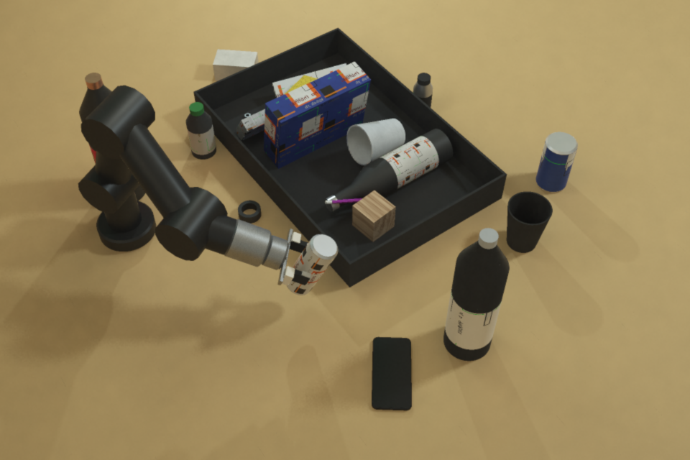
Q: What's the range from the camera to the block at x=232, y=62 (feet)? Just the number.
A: 6.6
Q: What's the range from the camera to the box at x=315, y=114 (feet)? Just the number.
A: 5.8
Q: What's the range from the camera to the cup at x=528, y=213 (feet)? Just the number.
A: 5.6
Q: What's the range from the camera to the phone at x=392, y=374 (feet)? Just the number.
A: 5.0
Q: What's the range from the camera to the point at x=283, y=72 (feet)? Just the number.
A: 6.7
